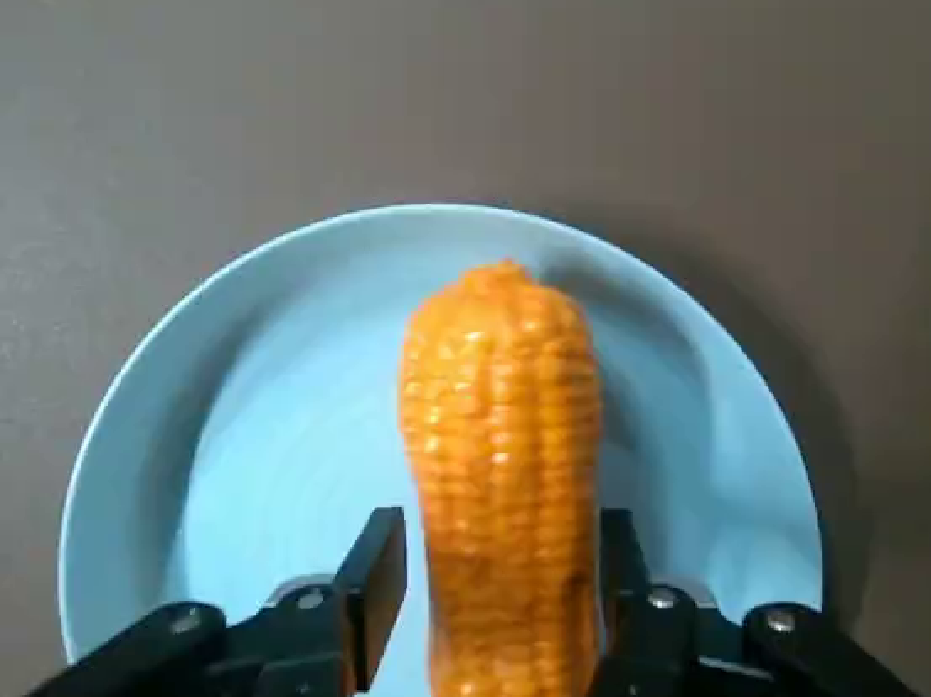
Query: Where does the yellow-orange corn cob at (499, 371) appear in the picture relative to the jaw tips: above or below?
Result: above
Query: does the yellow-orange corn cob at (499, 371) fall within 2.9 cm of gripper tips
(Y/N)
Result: N
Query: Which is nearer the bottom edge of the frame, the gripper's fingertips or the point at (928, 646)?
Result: the point at (928, 646)
